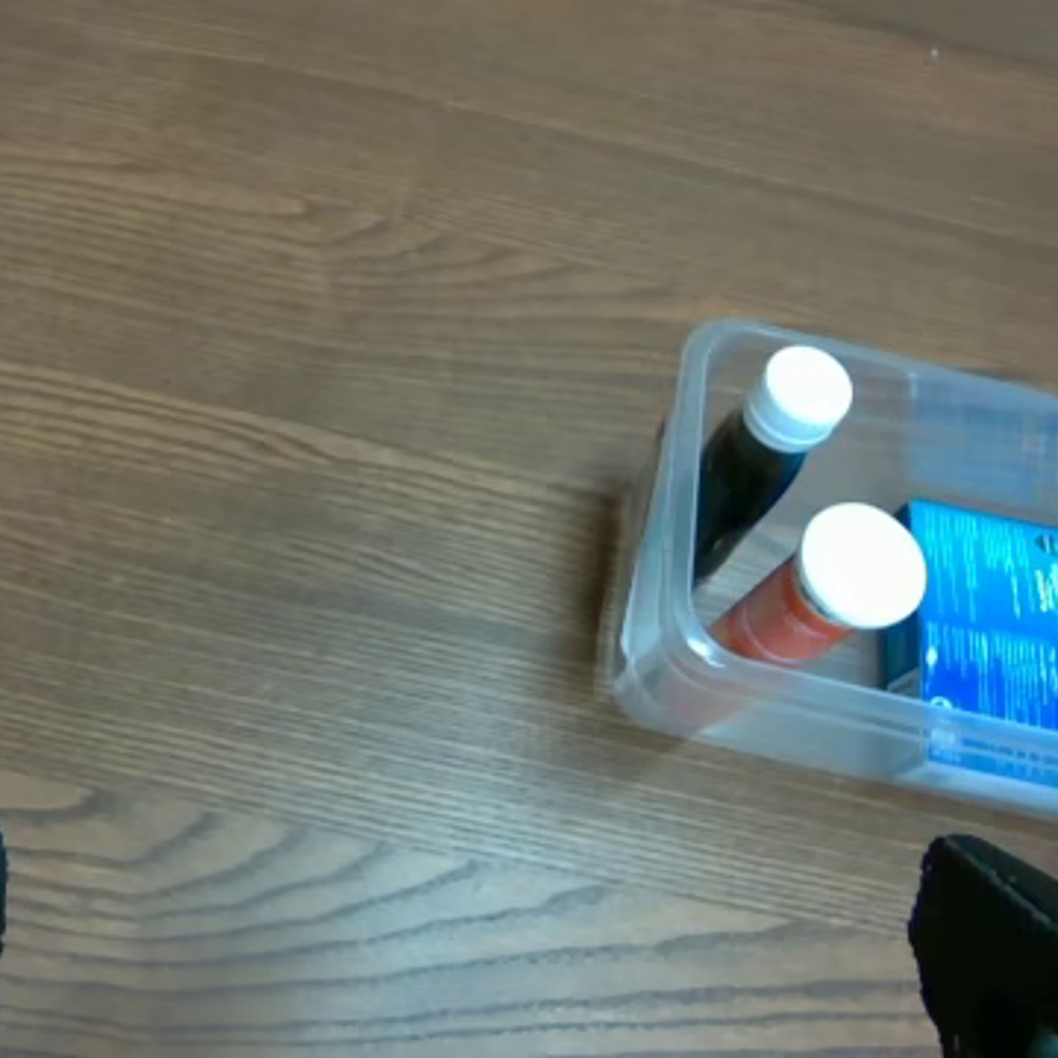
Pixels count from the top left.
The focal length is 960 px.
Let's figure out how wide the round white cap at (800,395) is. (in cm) 2.8cm.
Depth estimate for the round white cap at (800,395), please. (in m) 0.303m.
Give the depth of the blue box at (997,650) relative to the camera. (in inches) 14.5in.
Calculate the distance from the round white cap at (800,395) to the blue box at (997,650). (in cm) 15.0cm.
